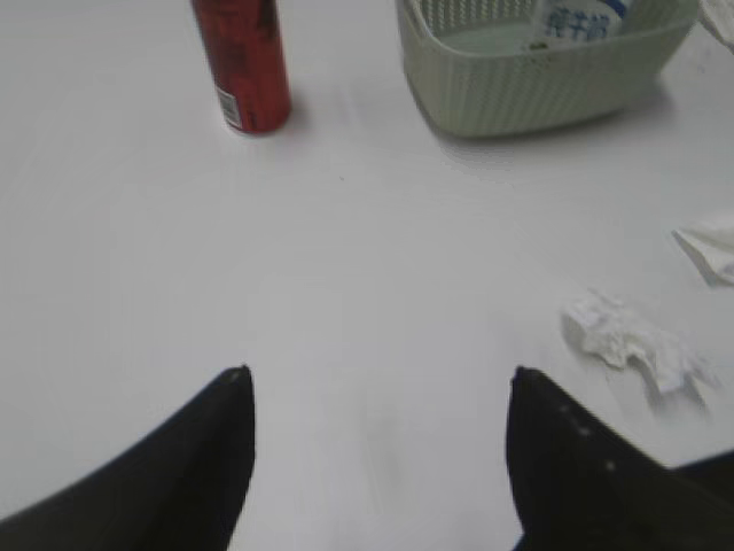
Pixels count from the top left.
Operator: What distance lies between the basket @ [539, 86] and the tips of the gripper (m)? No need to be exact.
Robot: Approx. 0.33 m
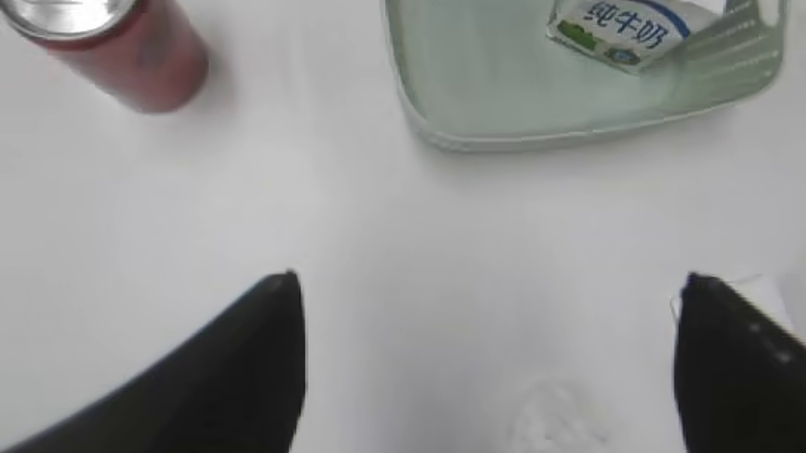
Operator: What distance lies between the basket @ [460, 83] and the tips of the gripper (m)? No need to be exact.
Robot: Approx. 0.33 m
